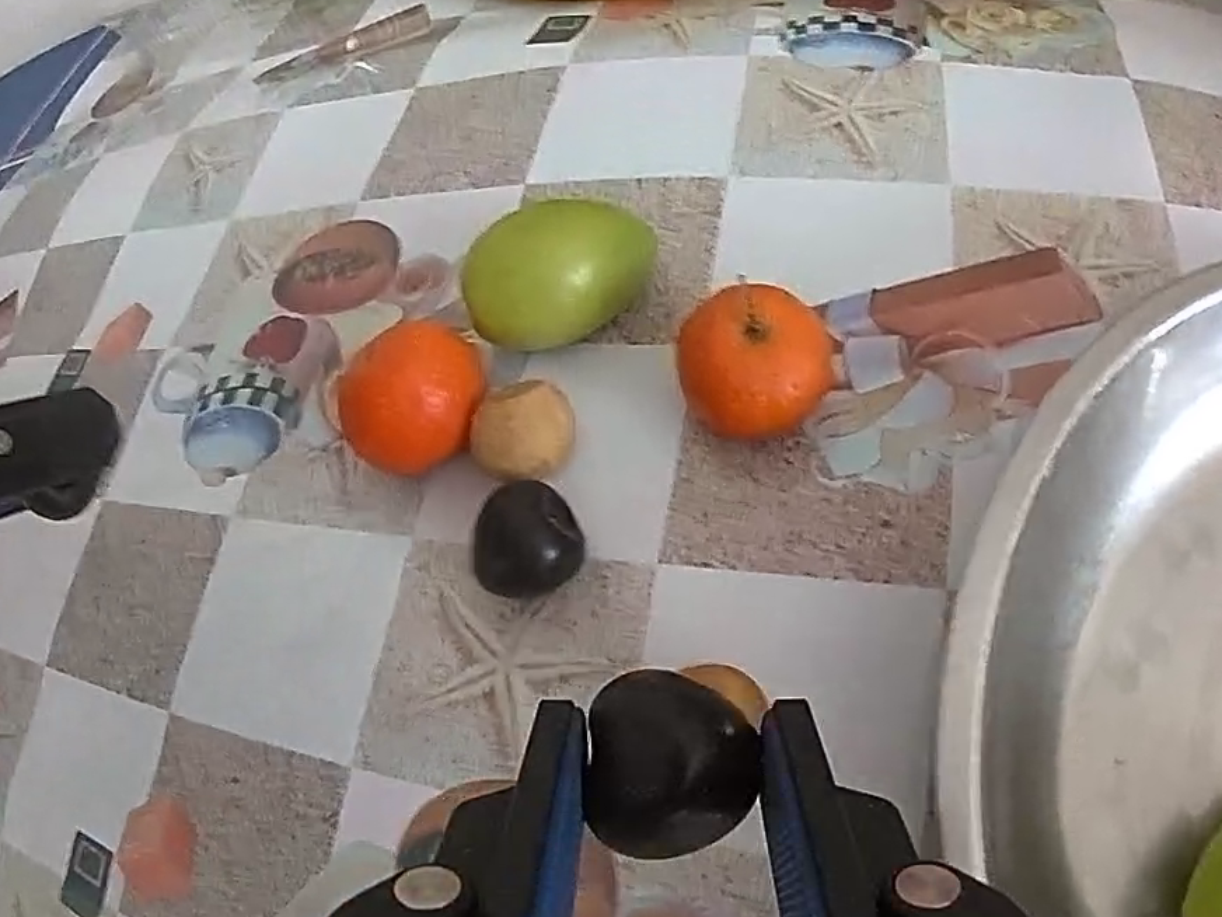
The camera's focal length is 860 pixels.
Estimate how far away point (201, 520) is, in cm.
23.8
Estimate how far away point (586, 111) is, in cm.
27.3
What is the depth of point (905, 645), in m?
0.180
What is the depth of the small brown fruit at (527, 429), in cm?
20.5
